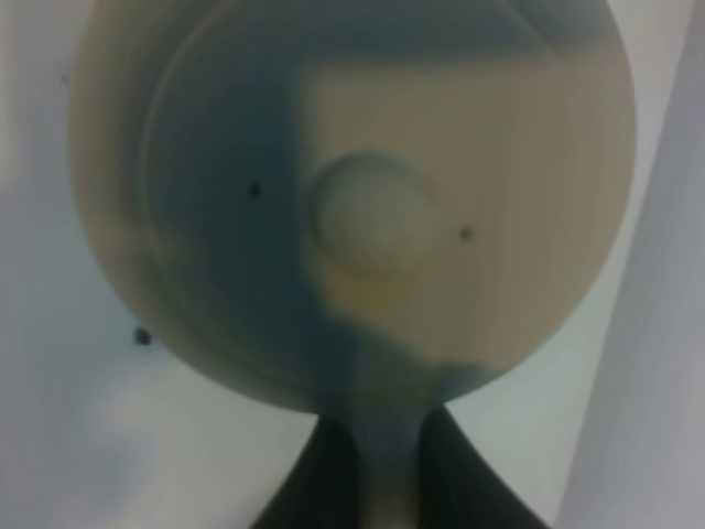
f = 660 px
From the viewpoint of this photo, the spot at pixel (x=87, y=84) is 16.7cm away.
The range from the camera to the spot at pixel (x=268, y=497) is 27.3cm.
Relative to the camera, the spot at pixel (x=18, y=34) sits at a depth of 15.2cm.
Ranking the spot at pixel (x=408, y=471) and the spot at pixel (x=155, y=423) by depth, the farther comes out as the spot at pixel (x=155, y=423).
